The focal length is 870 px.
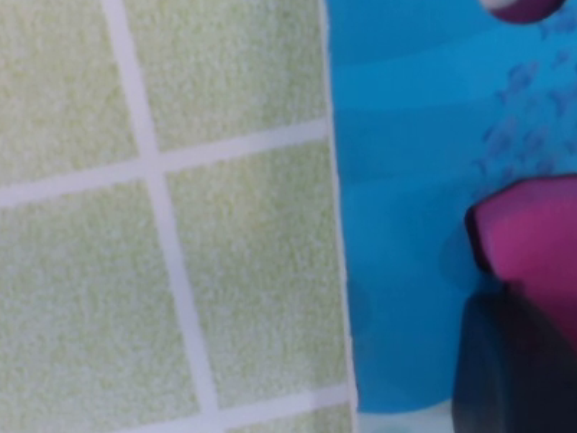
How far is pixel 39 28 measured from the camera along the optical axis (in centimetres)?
11.6

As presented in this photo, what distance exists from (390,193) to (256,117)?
2.1 centimetres

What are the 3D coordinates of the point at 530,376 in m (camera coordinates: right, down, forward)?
(0.025, 0.016, 0.092)

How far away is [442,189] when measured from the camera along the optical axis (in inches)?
4.66

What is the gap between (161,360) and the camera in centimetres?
12.9

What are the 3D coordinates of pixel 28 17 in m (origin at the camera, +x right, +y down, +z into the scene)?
(-0.035, -0.027, 0.116)

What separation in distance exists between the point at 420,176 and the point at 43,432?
0.067 metres

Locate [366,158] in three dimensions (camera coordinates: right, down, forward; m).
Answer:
(0.010, -0.008, 0.117)

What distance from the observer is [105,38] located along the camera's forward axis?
0.117 m

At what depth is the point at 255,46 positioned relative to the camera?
11.8 centimetres

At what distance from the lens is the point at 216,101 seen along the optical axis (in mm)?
120

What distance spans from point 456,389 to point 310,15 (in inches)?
2.16

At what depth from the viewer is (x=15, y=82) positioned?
118 mm

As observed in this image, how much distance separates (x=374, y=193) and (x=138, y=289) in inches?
1.44

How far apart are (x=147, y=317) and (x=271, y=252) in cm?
2.0

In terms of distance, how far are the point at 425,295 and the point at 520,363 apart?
0.029 m

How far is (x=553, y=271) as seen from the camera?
117 millimetres

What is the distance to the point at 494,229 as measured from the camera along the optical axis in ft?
0.379
